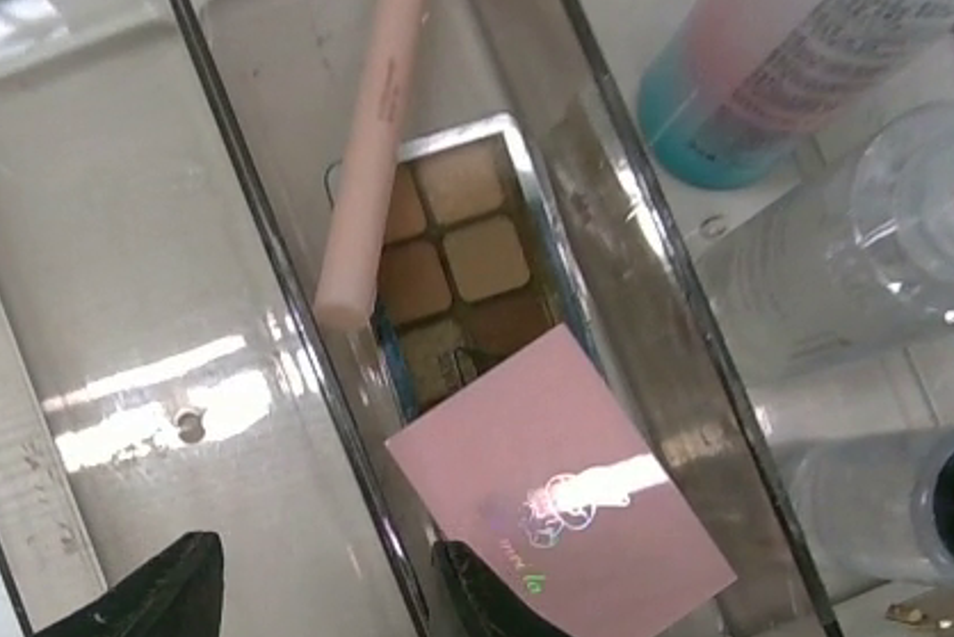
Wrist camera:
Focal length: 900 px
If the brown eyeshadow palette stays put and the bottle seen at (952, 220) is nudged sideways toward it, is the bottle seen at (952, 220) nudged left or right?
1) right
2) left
2) left
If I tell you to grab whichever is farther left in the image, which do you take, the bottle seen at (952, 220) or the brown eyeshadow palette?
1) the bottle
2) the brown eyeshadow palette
2) the brown eyeshadow palette
